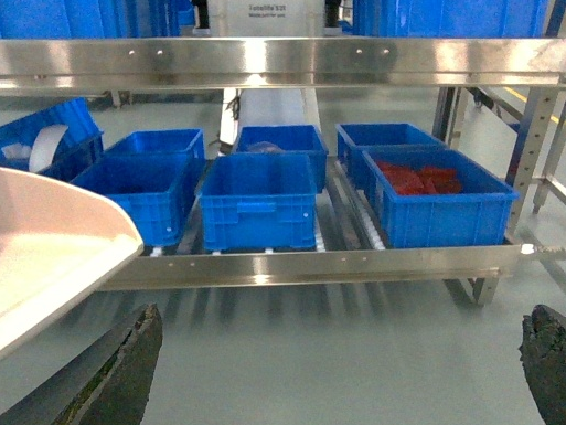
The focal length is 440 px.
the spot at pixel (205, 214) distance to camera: 1.20 meters
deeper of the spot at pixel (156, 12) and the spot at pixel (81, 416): the spot at pixel (156, 12)
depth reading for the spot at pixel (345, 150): 1.82 meters
